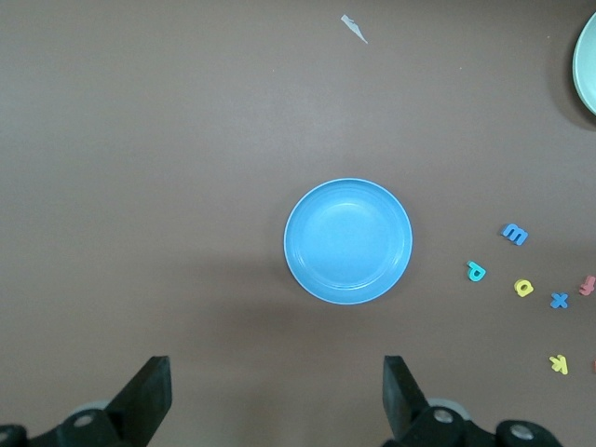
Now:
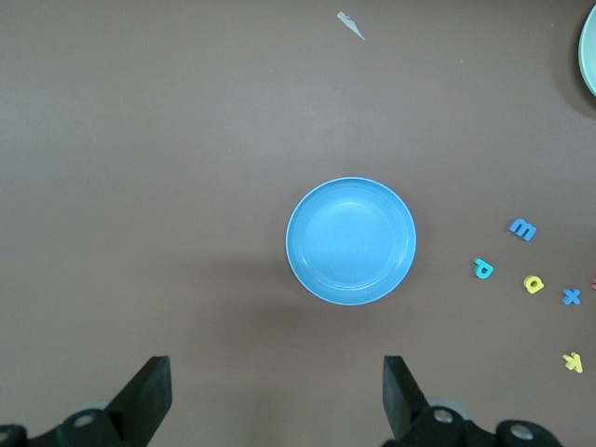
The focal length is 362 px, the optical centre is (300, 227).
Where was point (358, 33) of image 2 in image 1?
[360, 37]
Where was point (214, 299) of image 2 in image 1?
[210, 296]
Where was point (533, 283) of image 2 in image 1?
[523, 287]
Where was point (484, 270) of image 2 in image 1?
[477, 273]
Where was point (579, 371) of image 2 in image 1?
[565, 372]
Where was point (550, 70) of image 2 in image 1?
[545, 80]
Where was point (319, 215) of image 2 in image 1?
[318, 215]
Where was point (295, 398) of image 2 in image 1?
[289, 395]
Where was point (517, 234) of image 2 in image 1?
[509, 238]
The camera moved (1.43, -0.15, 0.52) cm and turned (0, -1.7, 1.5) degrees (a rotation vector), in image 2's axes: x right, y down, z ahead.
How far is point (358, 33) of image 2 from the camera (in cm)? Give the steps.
Same point in image 1: (360, 37)
Lens distortion: small
Corrected for the turn = (360, 37) rotated by (0, 1.7, -1.5) degrees = (366, 34)
Disparity in x = 366 - 358 = 8 px, too small to triangulate
Depth by eye: about 53.6 cm
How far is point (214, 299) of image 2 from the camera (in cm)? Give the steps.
Same point in image 1: (210, 296)
Lens distortion: small
Corrected for the turn = (210, 296) rotated by (0, 1.7, -1.5) degrees = (223, 298)
Disparity in x = 223 - 214 = 9 px, too small to triangulate
Depth by eye: about 58.8 cm
